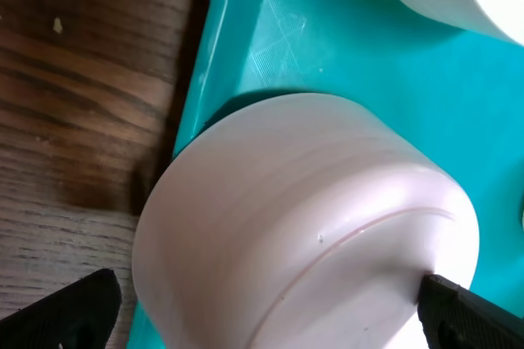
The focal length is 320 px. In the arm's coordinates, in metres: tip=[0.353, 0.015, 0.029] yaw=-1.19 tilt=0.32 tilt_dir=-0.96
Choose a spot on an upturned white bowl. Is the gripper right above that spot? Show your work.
Upturned white bowl: at (308, 213)
Where the gripper would land: (239, 223)
Error right in the image ≈ 0.004 m
Error up in the image ≈ 0.033 m
Image right, in the arm's axes = (cos(yaw), sin(yaw)) = (cos(-1.19), sin(-1.19)) = (0.372, -0.928)
Image up, in the arm's axes = (-sin(yaw), cos(yaw)) = (0.928, 0.372)
Move = error right × image right + error up × image up = 0.004 × (0.372, -0.928) + 0.033 × (0.928, 0.372) = (0.032, 0.009) m
Target = tip + move = (0.353, 0.015) + (0.032, 0.009) = (0.385, 0.024) m
Length of the move = √(0.032² + 0.009²) = 0.033 m
Lined up (within 0.02 m)? 0.033 ≥ 0.02, so no
